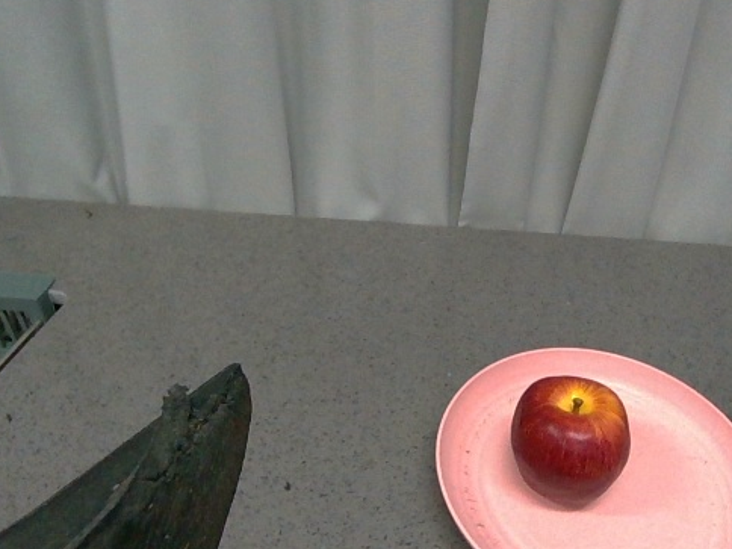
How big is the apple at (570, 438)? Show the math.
Actual span ~ 8.1 cm
Edge pixels: (570, 377), (570, 504)
Span in the image = 504 - 377 = 127 px
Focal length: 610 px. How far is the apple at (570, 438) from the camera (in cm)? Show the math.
Depth = focal length * actual span / span in the image = 610 * 8.1 / 127 = 38.9 cm
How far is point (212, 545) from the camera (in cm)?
8.7
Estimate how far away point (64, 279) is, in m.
0.601
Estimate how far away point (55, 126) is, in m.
0.682
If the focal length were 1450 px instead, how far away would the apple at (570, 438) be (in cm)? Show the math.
Depth = focal length * actual span / span in the image = 1450 * 8.1 / 127 = 92.5 cm
